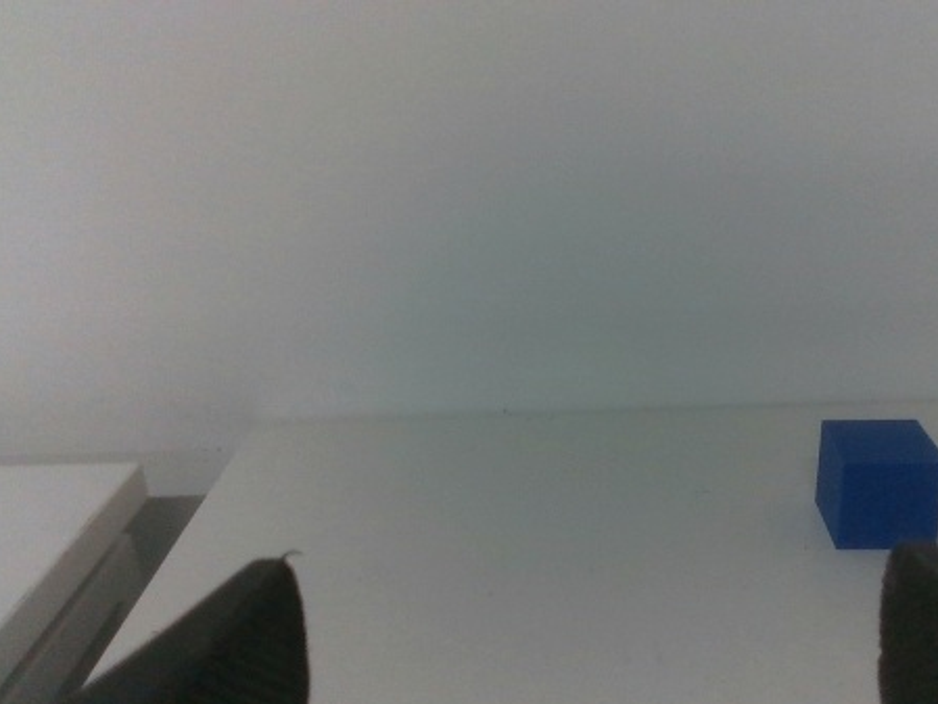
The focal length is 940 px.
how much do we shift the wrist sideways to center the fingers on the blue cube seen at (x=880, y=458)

right: 15.2cm

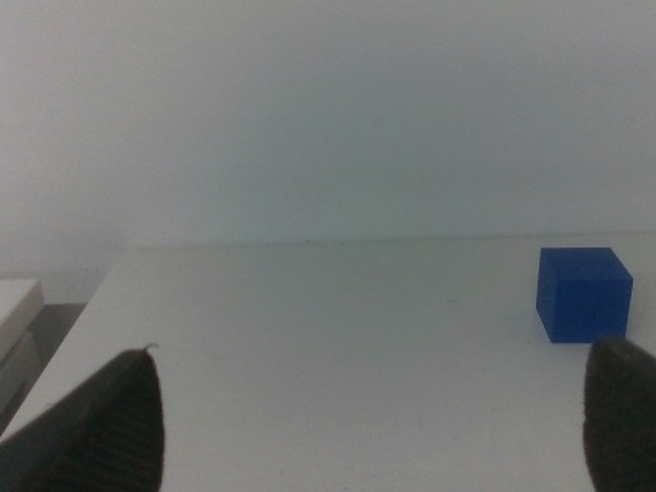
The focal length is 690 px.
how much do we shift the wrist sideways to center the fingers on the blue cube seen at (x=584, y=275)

right: 15.2cm

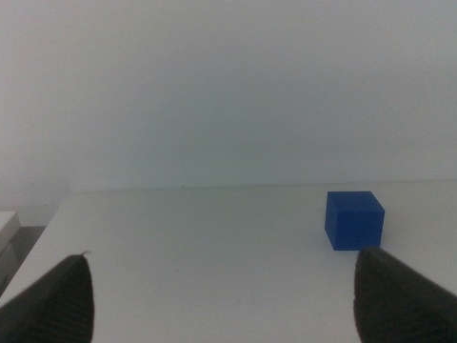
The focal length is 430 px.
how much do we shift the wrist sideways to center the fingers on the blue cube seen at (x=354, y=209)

right: 15.2cm

